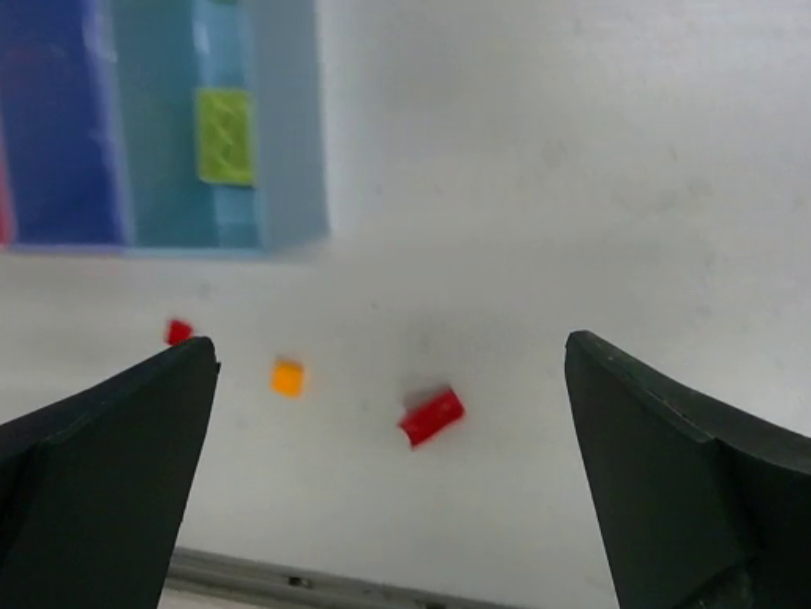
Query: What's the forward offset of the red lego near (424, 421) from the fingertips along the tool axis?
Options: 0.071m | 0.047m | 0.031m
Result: 0.071m
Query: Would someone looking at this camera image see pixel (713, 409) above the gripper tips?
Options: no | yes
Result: no
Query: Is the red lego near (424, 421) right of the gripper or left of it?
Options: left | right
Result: right
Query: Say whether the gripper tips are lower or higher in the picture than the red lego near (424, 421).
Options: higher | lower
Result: higher
